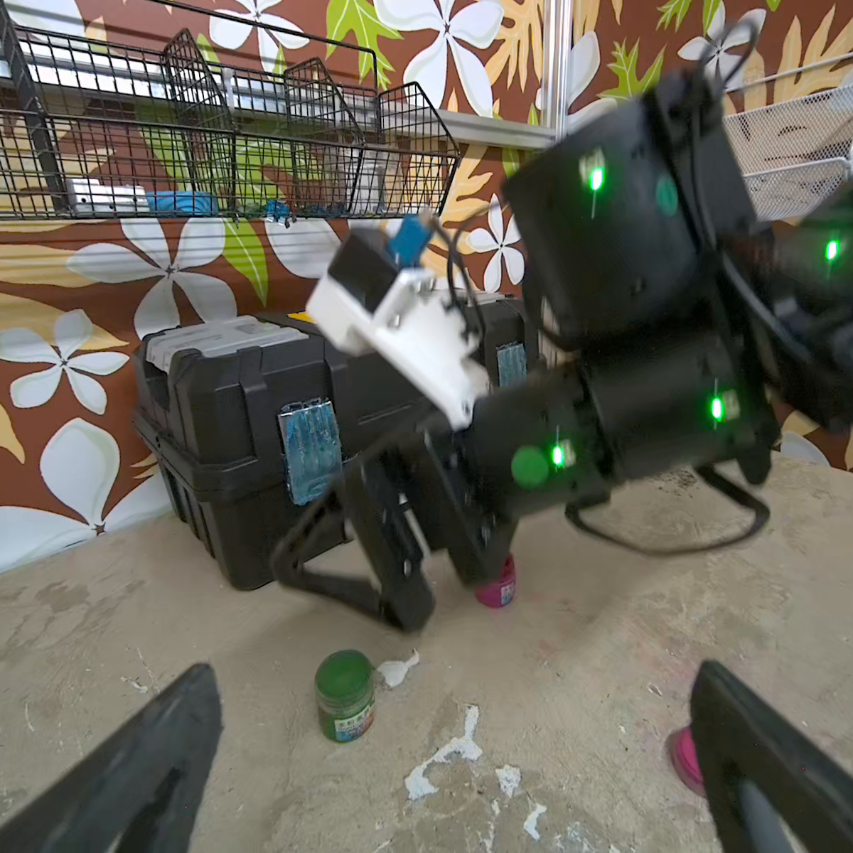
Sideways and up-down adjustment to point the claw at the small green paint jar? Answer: Left by 2.6 in / down by 6.4 in
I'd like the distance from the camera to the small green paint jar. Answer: 10.7 in
